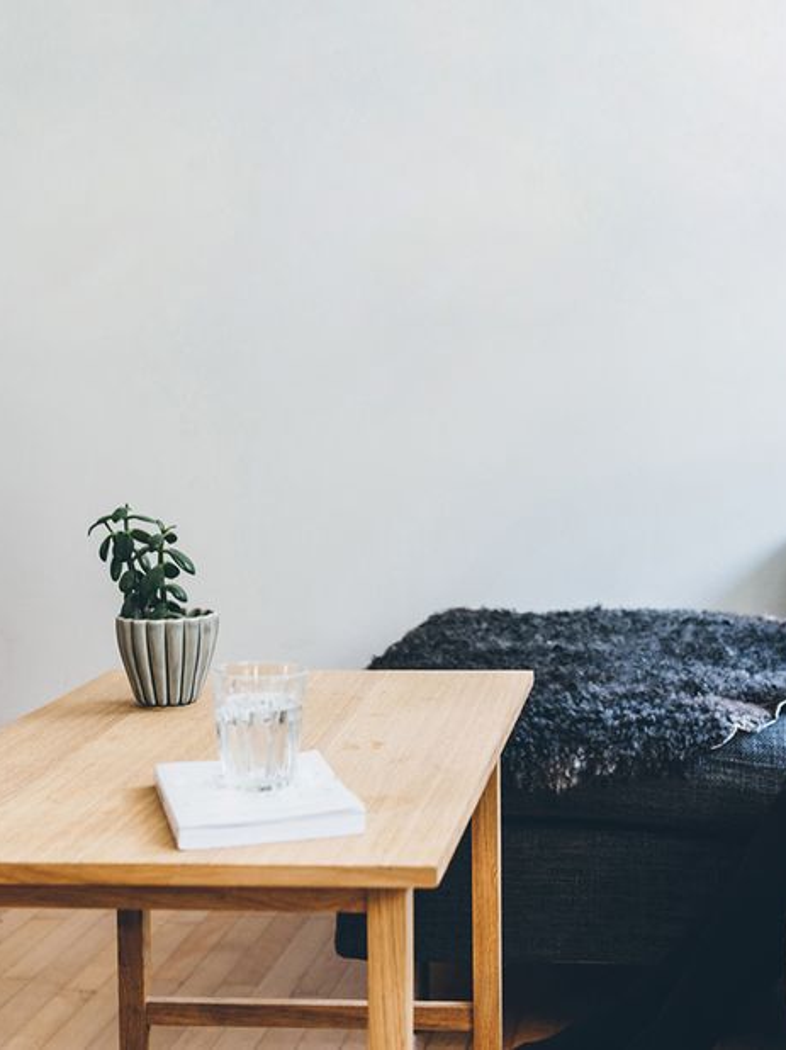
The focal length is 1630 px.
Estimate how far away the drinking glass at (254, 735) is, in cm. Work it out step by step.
Edges: (259, 662), (259, 792)
Real size ≈ 10.9 cm
Size in pixels = 792 - 662 = 130 px
Distance = focal length * real size / size in pixels = 1630 * 10.9 / 130 = 136.7 cm
